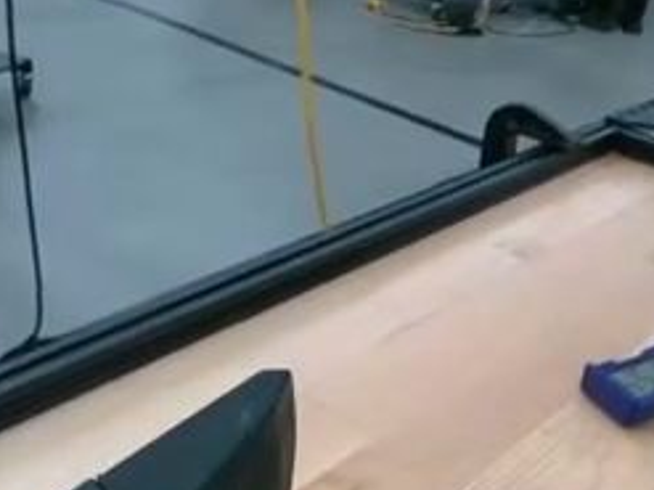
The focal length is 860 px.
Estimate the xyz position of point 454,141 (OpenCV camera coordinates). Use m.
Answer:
(0.460, -0.367, 3.031)

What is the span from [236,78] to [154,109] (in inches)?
19.54

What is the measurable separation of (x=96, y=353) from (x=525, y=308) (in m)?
0.23

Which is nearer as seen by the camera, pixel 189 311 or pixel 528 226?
pixel 189 311

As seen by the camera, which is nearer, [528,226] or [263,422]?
[263,422]

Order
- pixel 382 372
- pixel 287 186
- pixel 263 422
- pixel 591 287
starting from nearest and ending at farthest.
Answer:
pixel 263 422, pixel 382 372, pixel 591 287, pixel 287 186

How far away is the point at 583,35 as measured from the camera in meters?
4.38

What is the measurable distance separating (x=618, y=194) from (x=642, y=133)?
0.335 feet

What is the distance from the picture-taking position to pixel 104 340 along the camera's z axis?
0.42 meters

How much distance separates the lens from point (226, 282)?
0.47m

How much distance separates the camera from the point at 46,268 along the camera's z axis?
2.16 m

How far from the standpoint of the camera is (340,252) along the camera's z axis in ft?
1.69

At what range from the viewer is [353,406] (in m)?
0.41

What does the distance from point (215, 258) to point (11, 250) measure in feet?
1.69

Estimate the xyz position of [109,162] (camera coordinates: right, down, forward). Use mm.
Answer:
(-657, -253, 2729)

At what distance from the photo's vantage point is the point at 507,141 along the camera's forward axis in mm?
700

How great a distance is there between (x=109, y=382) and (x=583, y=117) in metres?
3.17

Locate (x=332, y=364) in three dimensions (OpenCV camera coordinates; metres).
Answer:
(0.004, 0.060, 0.438)

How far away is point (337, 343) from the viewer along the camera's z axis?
0.46 m

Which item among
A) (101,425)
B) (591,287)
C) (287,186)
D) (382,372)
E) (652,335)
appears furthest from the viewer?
(287,186)

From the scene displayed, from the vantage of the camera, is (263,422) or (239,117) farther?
(239,117)

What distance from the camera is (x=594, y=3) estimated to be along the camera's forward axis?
4.33m

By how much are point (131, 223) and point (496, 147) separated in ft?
5.89
